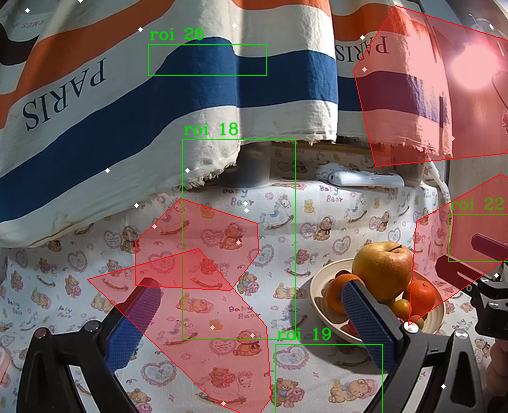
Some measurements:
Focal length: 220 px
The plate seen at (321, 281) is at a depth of 11.3 in.
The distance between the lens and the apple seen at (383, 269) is 8.6 in.
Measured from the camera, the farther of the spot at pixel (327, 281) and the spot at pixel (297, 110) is the spot at pixel (327, 281).
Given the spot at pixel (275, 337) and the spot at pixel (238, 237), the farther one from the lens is the spot at pixel (238, 237).
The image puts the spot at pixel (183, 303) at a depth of 10.1 in.
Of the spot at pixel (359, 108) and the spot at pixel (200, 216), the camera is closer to the spot at pixel (200, 216).
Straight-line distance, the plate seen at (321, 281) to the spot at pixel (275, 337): 4.5 in.
